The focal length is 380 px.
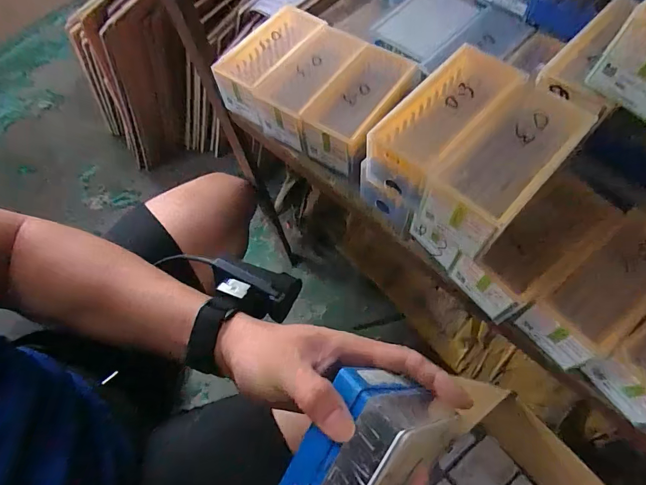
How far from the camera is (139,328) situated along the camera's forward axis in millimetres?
312

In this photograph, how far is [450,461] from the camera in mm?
656

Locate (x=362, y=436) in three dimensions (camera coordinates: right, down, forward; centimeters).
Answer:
(2.4, 11.9, 22.6)

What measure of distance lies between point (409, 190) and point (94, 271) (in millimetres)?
262

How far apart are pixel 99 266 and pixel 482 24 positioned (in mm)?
452

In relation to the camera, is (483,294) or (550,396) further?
(550,396)

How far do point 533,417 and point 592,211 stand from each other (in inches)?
11.97

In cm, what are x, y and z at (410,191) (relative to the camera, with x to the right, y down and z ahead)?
(6.8, -3.9, 29.4)

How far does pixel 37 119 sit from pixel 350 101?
1.35 meters

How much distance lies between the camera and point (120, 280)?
314 millimetres

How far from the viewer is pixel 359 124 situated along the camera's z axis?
0.36 metres

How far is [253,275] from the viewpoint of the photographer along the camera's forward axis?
0.32m

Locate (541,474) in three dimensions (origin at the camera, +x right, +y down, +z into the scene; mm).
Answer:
(349, 370, 577)

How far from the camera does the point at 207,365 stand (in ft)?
0.99

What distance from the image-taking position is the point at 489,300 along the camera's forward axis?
0.30 meters

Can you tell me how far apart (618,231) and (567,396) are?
34.9cm

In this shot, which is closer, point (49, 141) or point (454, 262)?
point (454, 262)

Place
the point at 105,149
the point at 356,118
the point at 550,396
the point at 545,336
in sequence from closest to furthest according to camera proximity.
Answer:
the point at 545,336, the point at 356,118, the point at 550,396, the point at 105,149

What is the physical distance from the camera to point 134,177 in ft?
3.54

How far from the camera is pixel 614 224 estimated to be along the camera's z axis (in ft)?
0.96

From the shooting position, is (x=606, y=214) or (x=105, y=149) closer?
(x=606, y=214)

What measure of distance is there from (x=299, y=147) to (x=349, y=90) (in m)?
0.08

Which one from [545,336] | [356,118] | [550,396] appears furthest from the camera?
[550,396]
